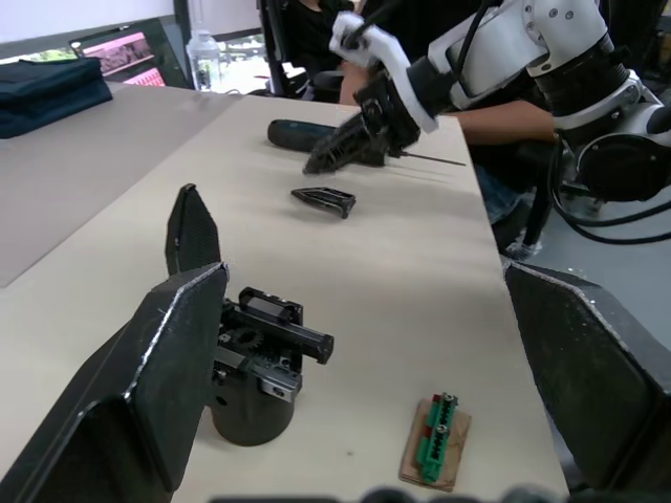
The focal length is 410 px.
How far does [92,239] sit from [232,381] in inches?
10.24

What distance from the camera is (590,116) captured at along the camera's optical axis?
1.035 ft

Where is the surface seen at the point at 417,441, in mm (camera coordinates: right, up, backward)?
(47, -110, -234)

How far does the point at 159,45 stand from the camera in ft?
3.452

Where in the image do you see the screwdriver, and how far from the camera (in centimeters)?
(299, 134), 53.4 centimeters

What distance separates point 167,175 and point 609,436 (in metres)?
0.489

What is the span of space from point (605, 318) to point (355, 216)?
1.187 feet

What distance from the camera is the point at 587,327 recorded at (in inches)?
2.81

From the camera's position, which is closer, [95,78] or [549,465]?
[549,465]

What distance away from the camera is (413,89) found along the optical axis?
334mm

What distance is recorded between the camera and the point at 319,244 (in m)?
0.384

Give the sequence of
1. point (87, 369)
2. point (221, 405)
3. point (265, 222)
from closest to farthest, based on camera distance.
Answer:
point (87, 369)
point (221, 405)
point (265, 222)

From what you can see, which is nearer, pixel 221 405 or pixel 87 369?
pixel 87 369

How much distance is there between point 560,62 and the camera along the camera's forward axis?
0.300 meters

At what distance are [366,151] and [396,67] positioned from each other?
0.079 m

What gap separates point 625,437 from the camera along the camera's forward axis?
63 mm

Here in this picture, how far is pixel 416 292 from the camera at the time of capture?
1.109 ft

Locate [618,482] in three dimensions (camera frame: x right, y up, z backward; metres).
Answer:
(0.045, -0.038, -0.066)
